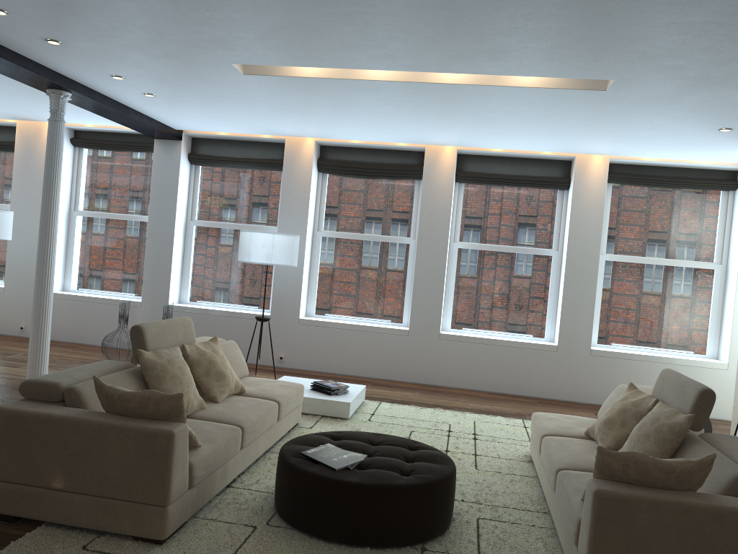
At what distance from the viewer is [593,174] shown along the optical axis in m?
7.78

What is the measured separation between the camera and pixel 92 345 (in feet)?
29.0

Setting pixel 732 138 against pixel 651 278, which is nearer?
pixel 732 138

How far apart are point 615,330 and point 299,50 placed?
5.48m

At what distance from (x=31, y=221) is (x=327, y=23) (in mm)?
6637

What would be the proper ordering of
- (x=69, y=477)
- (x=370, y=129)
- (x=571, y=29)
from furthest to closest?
1. (x=370, y=129)
2. (x=571, y=29)
3. (x=69, y=477)

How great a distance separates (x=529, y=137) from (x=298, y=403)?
382 cm

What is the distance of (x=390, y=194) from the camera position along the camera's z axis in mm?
8549

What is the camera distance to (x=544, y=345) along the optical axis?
7.89m

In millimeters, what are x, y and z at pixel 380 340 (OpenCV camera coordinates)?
(143, 810, 8209)

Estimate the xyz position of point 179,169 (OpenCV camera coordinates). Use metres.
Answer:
(-2.55, -1.45, 8.62)

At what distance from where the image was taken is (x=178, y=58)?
17.1ft

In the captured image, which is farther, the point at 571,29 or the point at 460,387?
the point at 460,387

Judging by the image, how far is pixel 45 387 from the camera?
11.2 feet

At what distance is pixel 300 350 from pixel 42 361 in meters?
3.11

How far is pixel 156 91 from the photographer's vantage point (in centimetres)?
638

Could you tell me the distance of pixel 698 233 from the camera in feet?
26.1

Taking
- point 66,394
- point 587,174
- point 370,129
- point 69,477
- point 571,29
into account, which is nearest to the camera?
point 69,477

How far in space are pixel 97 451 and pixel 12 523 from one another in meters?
0.63

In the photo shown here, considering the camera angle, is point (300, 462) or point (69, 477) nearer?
point (69, 477)

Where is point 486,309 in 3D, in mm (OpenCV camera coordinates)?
(1535, 427, 8326)

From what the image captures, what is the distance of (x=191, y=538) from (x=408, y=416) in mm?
3287

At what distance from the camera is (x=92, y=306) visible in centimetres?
883
